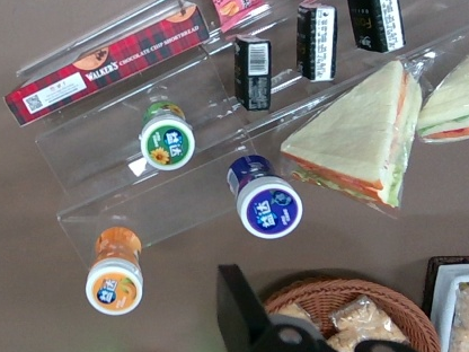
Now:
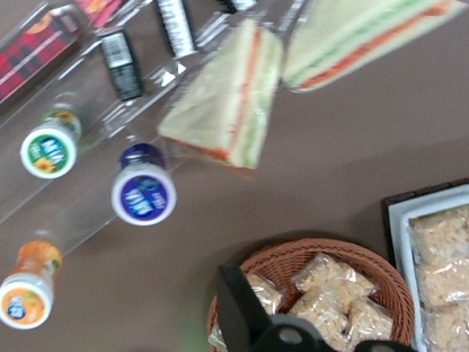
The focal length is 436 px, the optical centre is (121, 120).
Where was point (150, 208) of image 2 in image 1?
[273, 222]
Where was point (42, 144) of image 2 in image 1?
[165, 135]
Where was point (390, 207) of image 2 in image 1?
[441, 266]
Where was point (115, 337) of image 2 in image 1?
[136, 335]
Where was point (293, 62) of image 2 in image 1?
[433, 113]
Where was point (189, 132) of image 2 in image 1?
[327, 157]
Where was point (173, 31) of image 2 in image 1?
[320, 54]
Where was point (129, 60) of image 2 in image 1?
[265, 72]
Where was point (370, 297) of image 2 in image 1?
hidden
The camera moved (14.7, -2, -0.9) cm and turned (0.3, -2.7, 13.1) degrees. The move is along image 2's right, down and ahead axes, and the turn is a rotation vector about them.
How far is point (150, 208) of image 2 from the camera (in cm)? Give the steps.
In image 1: (273, 222)
Lens distortion: small
Without the rotation = (273, 222) rotated by (-0.3, 2.7, -13.1) degrees = (316, 186)
Parallax in x = 316 - 150 = 166 px
Pixels from centre = 316 - 121 = 195 px
Depth = (focal length * move right - pixels from centre * move ahead) / parallax = (436 * 14.7 - 195 * (-0.9)) / 166 = (6409.2 - (-175.5)) / 166 = 6584.7 / 166 = 39.7 cm
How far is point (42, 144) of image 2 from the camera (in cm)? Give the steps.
In image 1: (165, 135)
Lens distortion: small
Without the rotation = (165, 135) rotated by (-0.3, 2.7, -13.1) degrees = (188, 125)
Parallax in x = 188 - 42 = 146 px
Pixels from centre = 188 - 121 = 67 px
Depth = (focal length * move right - pixels from centre * move ahead) / parallax = (436 * 14.7 - 67 * (-0.9)) / 146 = (6409.2 - (-60.3)) / 146 = 6469.5 / 146 = 44.3 cm
